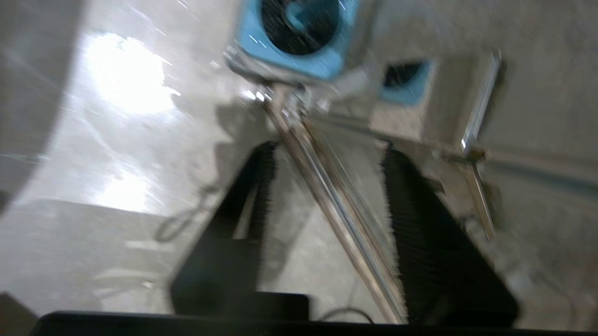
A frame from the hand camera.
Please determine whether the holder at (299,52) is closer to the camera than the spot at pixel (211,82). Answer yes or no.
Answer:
Yes.
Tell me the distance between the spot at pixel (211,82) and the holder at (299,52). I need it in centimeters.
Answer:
Approximately 18.3 cm.
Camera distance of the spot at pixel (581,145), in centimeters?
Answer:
Approximately 65.8 cm.
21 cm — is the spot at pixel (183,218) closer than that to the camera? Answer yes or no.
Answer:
No.
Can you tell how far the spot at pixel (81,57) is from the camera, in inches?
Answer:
Approximately 13.8 in.
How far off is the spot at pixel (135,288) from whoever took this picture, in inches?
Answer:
Approximately 16.8 in.
